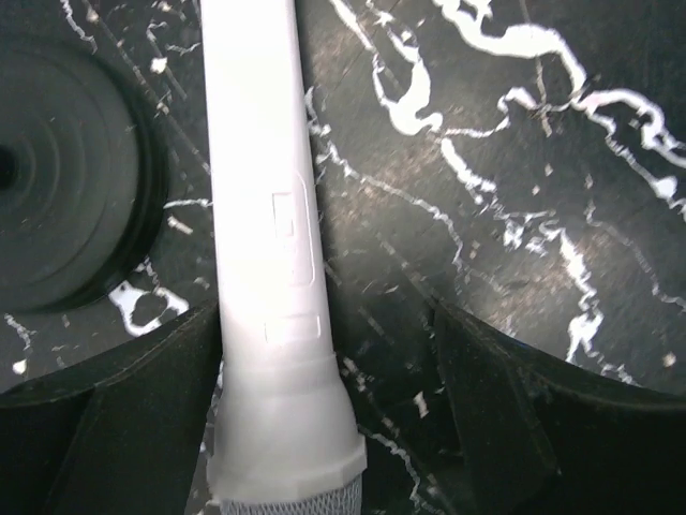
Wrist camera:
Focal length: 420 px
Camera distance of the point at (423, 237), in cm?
Approx. 15.4 centimetres

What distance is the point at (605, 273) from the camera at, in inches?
Approx. 5.8 inches

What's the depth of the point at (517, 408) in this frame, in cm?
Approx. 8.6 centimetres

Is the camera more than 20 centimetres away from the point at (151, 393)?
Nope

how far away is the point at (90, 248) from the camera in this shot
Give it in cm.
Approx. 15.3 centimetres

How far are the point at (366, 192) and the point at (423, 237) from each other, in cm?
Approx. 2.7 centimetres

